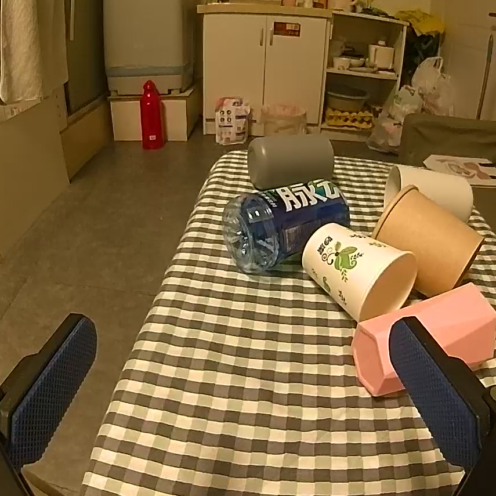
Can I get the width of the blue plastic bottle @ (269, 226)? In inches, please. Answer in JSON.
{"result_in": 2.4}
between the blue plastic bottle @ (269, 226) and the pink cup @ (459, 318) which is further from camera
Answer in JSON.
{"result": "blue plastic bottle"}
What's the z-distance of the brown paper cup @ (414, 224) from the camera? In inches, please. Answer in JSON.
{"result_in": 11.0}
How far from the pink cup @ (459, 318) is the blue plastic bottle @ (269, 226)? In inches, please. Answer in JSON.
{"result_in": 6.6}
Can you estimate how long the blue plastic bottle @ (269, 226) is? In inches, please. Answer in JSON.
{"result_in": 4.7}
